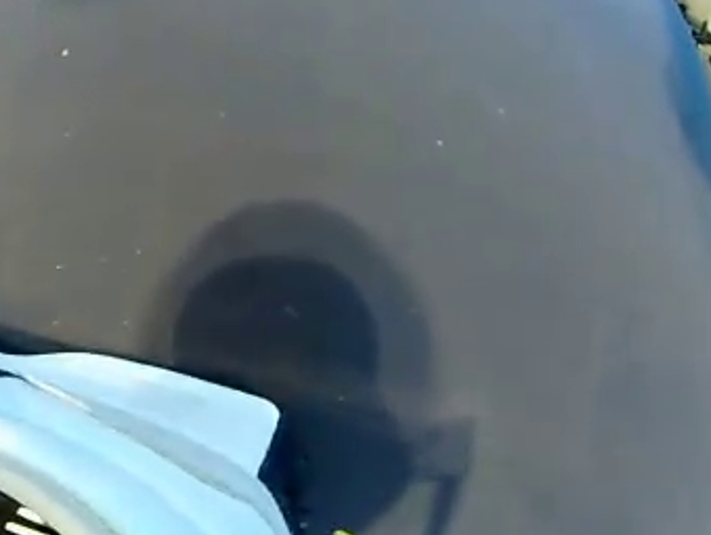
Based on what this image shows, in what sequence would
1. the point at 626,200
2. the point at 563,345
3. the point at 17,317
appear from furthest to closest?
the point at 626,200
the point at 563,345
the point at 17,317

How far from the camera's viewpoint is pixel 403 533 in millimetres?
142

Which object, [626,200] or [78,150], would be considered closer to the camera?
[78,150]

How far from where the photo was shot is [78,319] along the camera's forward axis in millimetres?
135

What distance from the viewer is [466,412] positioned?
0.156 meters

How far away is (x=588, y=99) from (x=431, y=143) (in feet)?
0.347

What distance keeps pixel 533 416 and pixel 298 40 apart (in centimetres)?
18.1

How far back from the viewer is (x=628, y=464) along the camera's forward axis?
167 millimetres

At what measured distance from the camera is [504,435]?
15.7 cm

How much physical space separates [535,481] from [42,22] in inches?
12.15

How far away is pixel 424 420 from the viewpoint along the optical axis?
152mm

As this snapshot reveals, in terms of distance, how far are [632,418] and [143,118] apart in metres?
0.247

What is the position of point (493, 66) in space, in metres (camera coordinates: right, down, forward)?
(0.068, -0.098, 0.190)

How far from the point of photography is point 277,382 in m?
0.145

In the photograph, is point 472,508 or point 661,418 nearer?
point 472,508

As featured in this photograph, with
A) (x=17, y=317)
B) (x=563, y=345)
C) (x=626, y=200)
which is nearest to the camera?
(x=17, y=317)

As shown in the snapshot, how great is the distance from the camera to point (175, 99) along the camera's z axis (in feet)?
0.518

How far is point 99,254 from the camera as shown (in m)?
0.141

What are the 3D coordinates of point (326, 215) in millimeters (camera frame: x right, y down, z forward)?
(-10, -19, 159)

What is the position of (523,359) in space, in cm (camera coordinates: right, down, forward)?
(6.7, 3.3, 16.4)

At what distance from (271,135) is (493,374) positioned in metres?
0.122

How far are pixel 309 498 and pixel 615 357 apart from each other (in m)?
0.146
